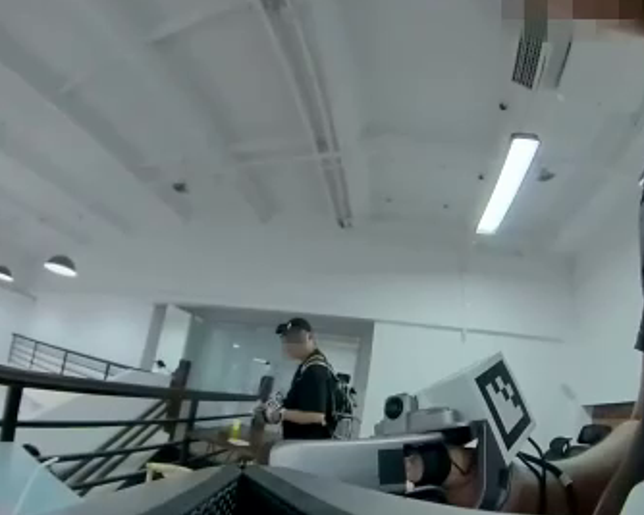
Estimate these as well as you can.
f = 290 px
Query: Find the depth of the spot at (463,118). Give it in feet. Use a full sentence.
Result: The camera sees the spot at (463,118) at a depth of 9.1 feet.
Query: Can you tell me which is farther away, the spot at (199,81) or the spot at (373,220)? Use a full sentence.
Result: Seen from the camera, of the spot at (199,81) and the spot at (373,220) the further one is the spot at (373,220).
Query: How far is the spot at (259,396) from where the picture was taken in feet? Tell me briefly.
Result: The spot at (259,396) is at a depth of 10.8 feet.
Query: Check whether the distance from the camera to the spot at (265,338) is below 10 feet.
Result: No
